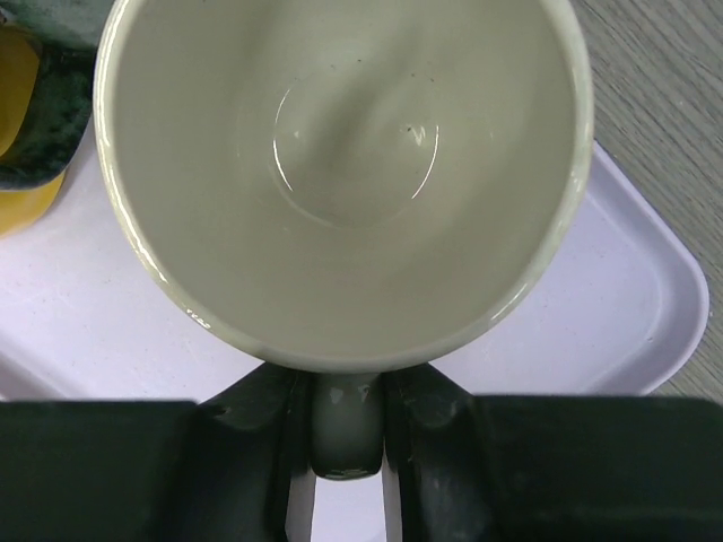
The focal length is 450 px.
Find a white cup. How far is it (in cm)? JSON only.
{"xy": [345, 180], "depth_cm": 14.1}
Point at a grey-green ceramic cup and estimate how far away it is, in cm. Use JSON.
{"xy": [59, 130], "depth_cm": 12.7}
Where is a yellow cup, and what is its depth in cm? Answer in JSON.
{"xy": [24, 206], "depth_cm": 15.1}
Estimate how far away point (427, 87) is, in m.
0.125
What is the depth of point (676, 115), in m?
0.148
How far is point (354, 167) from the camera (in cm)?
14.0
